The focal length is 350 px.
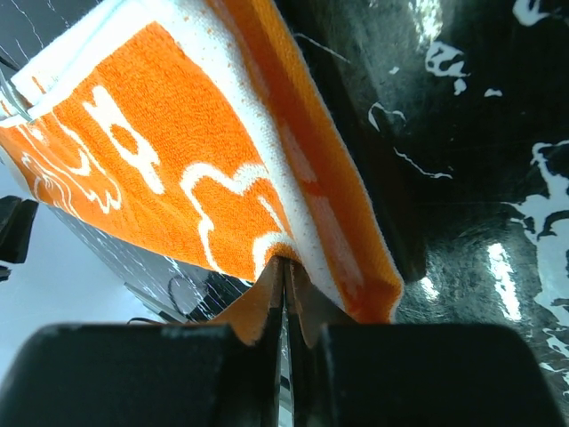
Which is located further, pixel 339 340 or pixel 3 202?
pixel 3 202

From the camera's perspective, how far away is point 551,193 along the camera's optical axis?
6.3cm

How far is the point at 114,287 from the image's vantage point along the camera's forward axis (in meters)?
0.837

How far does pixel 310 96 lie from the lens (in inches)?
3.10

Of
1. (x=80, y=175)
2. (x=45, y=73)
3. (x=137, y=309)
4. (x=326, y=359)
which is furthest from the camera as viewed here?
(x=137, y=309)

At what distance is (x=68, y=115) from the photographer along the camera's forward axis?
7.27 inches

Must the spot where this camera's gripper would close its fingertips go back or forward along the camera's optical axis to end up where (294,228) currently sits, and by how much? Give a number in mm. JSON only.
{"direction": "back", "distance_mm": 47}

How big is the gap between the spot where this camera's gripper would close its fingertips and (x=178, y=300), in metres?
0.342

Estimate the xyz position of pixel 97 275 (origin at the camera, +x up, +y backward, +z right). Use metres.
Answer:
(-0.136, -0.808, -0.446)

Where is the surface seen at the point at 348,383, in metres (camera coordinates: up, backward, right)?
(-0.015, -0.031, 0.005)

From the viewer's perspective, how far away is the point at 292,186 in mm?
94

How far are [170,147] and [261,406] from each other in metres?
0.105

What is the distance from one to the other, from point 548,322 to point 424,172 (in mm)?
50

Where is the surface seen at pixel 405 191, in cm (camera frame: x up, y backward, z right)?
(0.6, -8.5, 2.9)

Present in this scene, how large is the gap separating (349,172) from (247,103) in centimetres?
3.0

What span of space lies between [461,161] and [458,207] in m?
0.013

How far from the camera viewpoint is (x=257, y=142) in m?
0.092

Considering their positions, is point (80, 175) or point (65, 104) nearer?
point (65, 104)

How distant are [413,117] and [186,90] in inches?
2.69

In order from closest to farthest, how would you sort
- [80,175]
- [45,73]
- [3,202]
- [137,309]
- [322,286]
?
[322,286], [45,73], [80,175], [3,202], [137,309]

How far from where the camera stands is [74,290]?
30.64 inches

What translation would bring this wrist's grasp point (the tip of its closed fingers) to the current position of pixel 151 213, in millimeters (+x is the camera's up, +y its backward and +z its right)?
(21, -55, -78)

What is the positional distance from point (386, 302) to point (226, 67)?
7.9 centimetres

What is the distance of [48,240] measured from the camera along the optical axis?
732 mm

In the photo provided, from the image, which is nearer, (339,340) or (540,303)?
(339,340)

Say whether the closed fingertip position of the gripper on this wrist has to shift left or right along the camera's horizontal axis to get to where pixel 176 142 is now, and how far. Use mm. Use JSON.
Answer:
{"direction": "left", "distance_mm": 40}

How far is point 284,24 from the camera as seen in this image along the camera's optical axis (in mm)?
72
